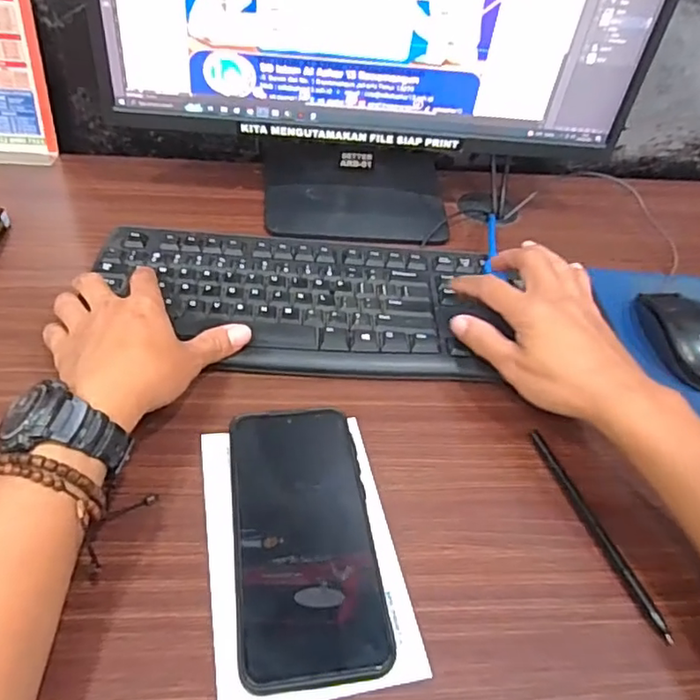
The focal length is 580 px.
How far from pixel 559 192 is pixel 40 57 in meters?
0.59

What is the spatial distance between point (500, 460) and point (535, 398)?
5.3 cm

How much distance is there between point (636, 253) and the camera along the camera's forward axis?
24.76 inches

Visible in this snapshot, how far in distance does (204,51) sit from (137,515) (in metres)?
0.40

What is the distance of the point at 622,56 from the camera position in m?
0.52

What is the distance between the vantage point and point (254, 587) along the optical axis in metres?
0.32

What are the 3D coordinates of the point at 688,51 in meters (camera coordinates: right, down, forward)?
(0.380, -0.336, 0.647)

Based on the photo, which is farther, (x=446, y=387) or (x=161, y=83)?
(x=161, y=83)

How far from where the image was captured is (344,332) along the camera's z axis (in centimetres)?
45.4

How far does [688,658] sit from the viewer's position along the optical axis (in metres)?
0.34

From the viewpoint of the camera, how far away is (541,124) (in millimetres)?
560

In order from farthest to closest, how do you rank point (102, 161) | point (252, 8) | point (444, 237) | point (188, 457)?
1. point (102, 161)
2. point (444, 237)
3. point (252, 8)
4. point (188, 457)

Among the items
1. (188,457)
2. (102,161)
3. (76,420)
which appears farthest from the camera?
(102,161)

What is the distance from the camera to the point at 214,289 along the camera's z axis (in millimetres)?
470

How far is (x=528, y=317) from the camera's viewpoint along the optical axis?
0.41m

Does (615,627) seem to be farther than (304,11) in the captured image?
No

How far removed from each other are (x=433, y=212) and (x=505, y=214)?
0.09 metres

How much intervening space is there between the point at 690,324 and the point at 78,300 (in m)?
0.48

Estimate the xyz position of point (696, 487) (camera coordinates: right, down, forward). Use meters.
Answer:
(0.188, 0.074, 0.334)

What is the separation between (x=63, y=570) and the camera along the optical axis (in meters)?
0.28

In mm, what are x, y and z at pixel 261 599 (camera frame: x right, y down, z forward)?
(-47, 131, 315)

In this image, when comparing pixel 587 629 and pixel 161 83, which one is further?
pixel 161 83

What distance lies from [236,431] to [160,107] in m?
0.34
